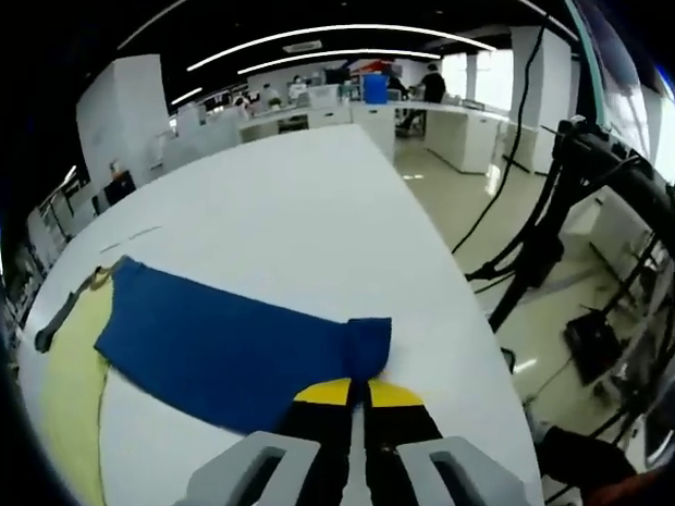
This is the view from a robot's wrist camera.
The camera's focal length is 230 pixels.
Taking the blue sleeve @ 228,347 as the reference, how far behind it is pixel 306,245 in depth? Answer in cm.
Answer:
7.9
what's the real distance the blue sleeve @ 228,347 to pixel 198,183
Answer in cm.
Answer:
44.5
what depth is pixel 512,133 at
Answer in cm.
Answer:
242.8
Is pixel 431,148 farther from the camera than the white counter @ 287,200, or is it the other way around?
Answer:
pixel 431,148
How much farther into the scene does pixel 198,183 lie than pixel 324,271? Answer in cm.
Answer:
24.6
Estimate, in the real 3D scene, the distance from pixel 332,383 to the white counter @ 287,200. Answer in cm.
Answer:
24.8
